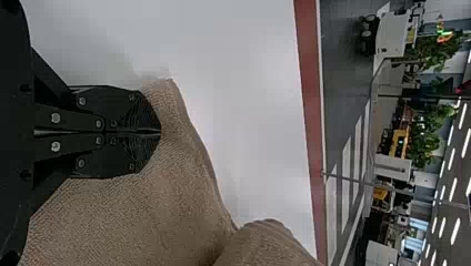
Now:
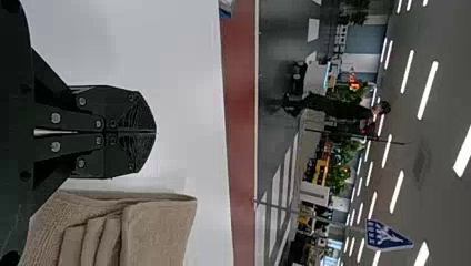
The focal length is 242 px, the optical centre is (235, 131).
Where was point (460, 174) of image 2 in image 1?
out of view
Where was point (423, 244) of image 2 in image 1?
out of view
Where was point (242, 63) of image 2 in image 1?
[303, 23]
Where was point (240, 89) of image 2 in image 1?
[302, 52]
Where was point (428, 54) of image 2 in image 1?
out of view
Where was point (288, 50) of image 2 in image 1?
[355, 4]
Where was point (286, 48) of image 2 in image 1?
[352, 1]
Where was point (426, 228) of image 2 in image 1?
out of view
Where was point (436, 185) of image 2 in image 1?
out of view
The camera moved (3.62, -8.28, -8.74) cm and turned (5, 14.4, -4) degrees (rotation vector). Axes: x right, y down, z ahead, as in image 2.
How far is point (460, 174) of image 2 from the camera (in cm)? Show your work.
Same point in image 1: out of view, so can't triangulate
Depth by eye: about 337.2 cm
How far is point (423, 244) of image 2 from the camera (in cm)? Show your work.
Same point in image 1: out of view, so can't triangulate
Depth by eye: about 412.4 cm
